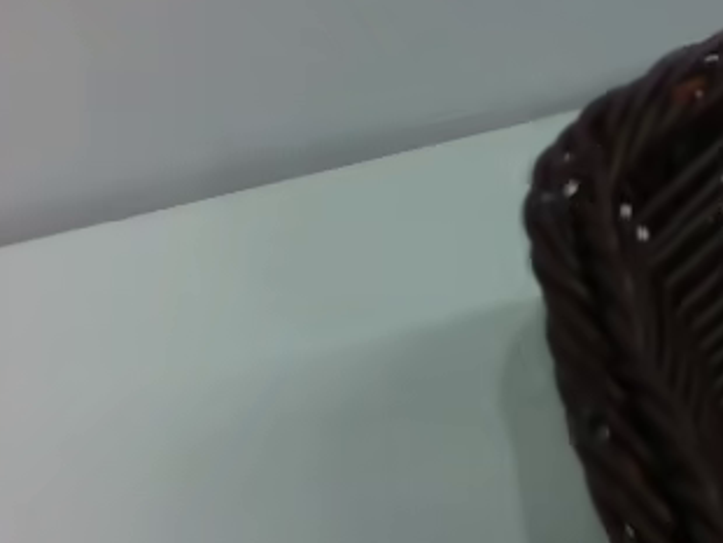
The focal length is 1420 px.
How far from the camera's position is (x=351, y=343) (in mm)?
373

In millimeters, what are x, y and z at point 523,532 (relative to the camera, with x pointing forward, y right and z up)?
(324, 37, -60)

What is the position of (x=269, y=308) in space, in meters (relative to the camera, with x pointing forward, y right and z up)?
(0.387, -0.025, -0.010)

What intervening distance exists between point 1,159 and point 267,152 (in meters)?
0.074

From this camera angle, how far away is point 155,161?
0.414 m

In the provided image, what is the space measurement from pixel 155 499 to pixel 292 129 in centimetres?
12.5

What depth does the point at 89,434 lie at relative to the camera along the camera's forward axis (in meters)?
0.363

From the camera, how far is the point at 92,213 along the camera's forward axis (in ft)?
1.391

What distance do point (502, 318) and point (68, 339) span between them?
0.117 metres

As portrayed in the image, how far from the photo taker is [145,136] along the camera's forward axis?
407mm

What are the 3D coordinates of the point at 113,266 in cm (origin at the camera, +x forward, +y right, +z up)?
(40.8, -7.0, 0.1)

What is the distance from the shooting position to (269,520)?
336 mm

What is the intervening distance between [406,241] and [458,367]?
0.051 m

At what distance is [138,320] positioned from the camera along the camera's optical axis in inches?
15.40

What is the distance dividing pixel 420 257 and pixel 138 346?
0.080 metres

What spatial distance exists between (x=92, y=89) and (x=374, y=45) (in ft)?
0.258

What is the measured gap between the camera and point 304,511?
13.23 inches

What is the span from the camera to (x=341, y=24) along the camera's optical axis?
0.396m
